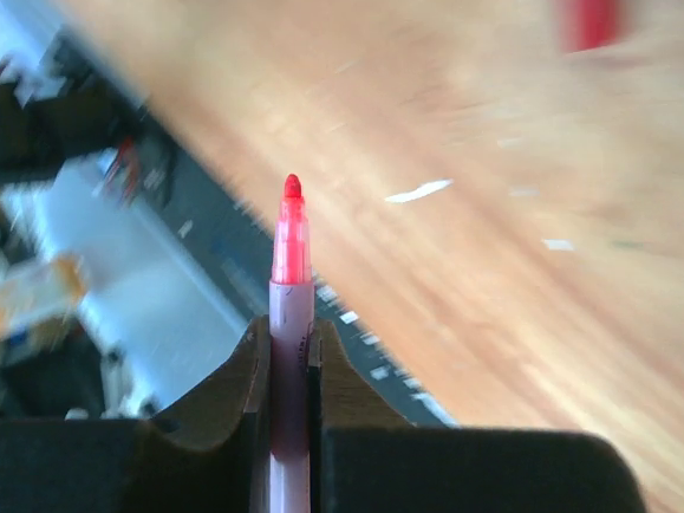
pixel (47, 66) z-depth = 0.517 meters
pixel (180, 218) z-depth = 0.445 meters
distance camera to pixel (544, 240) = 0.219 meters
